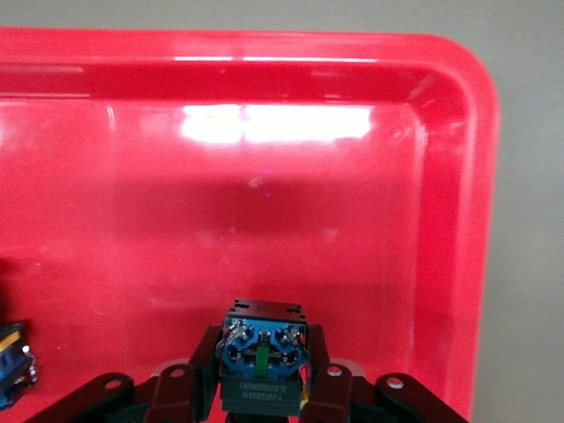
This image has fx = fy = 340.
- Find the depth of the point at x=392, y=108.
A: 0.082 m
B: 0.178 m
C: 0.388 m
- B: 0.178 m
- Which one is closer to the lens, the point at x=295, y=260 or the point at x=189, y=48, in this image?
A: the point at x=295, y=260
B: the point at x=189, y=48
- B: the point at x=189, y=48
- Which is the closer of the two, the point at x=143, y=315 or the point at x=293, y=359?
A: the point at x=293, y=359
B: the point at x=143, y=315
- A: the point at x=293, y=359
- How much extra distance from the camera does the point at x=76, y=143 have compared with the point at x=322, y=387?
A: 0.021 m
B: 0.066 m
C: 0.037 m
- B: 0.066 m
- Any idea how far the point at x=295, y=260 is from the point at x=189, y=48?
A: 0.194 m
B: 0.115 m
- B: 0.115 m
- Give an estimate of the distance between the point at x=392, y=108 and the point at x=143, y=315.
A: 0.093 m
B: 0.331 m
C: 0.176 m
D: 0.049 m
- C: 0.176 m
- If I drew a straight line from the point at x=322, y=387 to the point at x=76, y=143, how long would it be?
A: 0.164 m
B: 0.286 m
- A: 0.164 m
